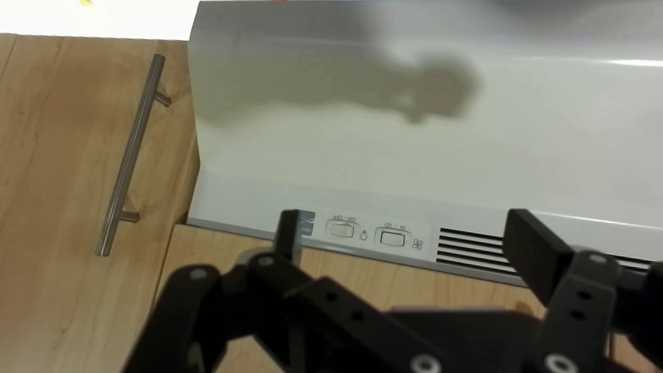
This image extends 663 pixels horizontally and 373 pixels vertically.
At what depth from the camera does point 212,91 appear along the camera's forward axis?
291mm

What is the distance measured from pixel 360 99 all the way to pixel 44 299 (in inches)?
15.06

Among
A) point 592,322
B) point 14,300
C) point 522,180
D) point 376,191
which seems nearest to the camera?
point 592,322

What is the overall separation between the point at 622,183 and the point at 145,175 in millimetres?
421

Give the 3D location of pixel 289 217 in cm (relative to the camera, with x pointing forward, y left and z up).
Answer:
(14.6, 1.7, -1.1)

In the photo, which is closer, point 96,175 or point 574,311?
point 574,311

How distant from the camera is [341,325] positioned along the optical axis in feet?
0.27

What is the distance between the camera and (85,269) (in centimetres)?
38.8

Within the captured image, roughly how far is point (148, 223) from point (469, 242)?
30.9cm

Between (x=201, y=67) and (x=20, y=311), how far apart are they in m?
0.34

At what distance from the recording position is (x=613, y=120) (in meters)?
0.23

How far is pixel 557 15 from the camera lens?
20.6cm

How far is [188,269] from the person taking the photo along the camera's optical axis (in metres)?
0.11

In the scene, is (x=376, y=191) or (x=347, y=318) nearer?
(x=347, y=318)

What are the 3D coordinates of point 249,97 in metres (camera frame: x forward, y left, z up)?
(0.287, 0.063, 0.068)

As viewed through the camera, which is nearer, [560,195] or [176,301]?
[176,301]

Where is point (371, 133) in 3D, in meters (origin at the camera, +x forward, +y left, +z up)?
(0.287, -0.028, 0.041)

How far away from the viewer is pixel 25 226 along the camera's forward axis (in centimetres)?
41.7

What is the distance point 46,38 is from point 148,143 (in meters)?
0.23

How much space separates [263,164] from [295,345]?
0.28 m

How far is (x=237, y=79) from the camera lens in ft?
0.90

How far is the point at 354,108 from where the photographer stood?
0.885ft

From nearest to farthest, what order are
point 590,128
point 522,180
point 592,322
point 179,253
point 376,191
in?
point 592,322 → point 590,128 → point 522,180 → point 376,191 → point 179,253
